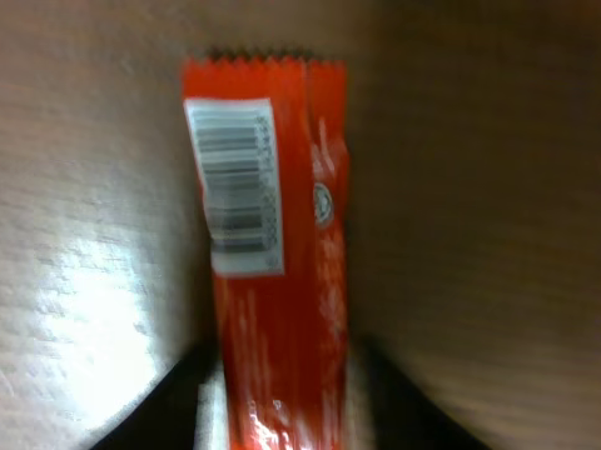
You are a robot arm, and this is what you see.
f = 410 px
If the jaws kept going straight ahead, would they pass within 1.2 inches of the crimped red sachet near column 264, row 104? Write 1 for yes and 0 for no.
0

How big is the gap between the gripper tips and the barcode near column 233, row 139, in inches?
2.1

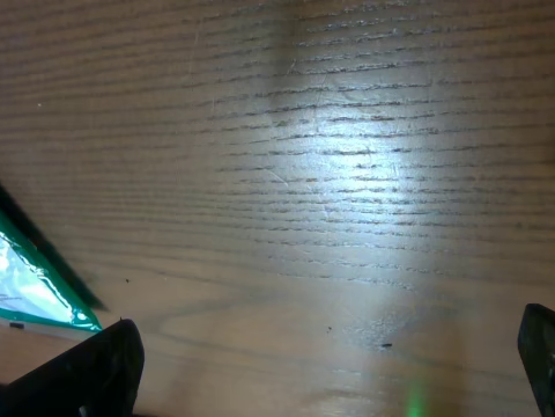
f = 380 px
How big is the gap between the gripper tips and the green pouch, in inches?
7.8

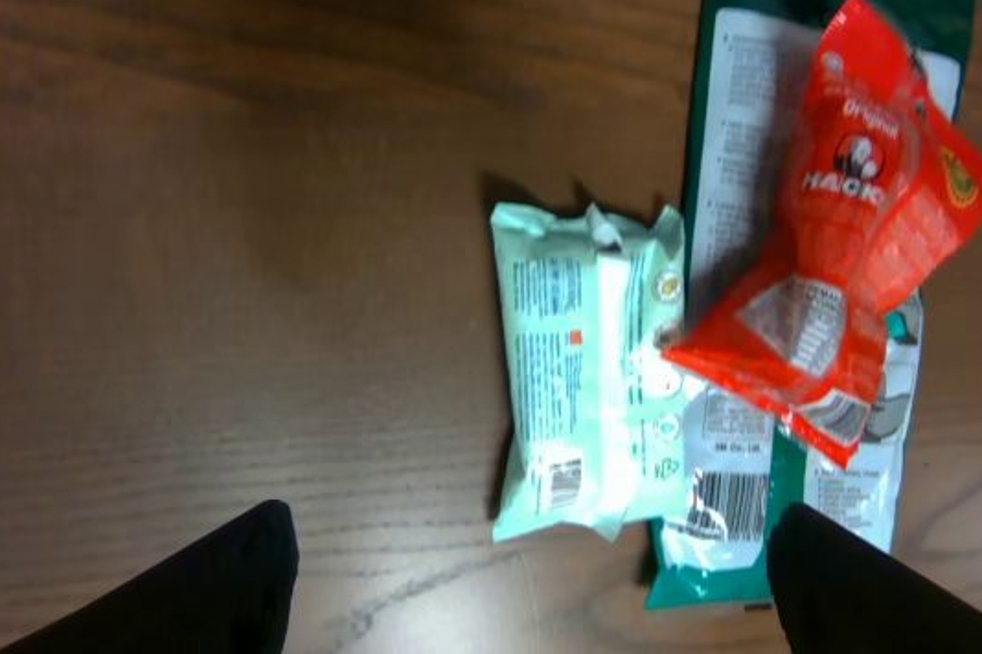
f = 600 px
How big is the gap between the gripper tips and the red snack bag near column 889, row 184, in inches?
7.6

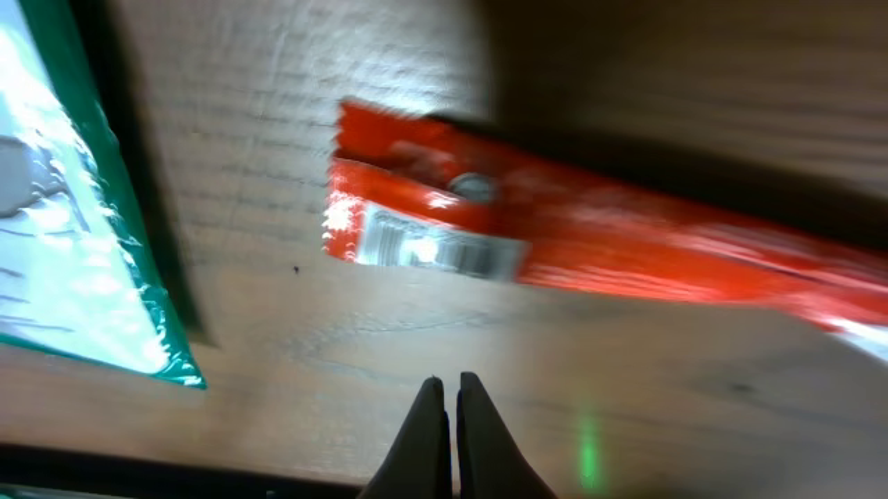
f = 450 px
How big is the gap between the gripper tips and the barcode, in inches?
1.5

